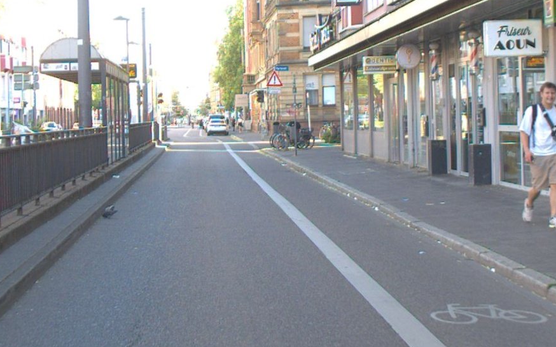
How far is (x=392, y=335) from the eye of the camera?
24.4 ft

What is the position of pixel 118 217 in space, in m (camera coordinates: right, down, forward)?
(-2.51, 0.66, 16.11)

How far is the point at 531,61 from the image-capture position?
19347mm

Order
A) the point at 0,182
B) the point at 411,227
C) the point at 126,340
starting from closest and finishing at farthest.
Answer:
the point at 126,340 → the point at 0,182 → the point at 411,227

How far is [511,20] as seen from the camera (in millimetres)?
18256

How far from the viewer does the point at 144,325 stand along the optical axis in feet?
25.3

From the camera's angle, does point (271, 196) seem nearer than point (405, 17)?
Yes

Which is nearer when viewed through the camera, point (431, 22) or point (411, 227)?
point (411, 227)

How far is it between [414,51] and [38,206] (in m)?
12.9

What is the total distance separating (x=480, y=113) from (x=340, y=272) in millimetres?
11212

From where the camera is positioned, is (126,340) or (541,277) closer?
(126,340)

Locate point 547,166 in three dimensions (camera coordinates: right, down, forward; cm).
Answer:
(340, -9, 1324)

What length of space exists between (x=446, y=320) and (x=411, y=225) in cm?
702

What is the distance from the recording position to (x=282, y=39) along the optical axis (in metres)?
68.3

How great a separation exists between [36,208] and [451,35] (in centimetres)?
1172

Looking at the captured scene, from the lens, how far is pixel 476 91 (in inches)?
818

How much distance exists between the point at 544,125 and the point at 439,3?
5.75m

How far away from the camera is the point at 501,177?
1933cm

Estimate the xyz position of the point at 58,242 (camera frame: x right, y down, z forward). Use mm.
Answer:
(-2497, 749, 11647)

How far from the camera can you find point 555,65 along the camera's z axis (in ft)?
52.7

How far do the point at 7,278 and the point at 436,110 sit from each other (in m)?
16.5

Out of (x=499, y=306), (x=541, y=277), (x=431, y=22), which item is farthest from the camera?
(x=431, y=22)

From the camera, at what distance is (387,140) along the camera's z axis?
29.7m
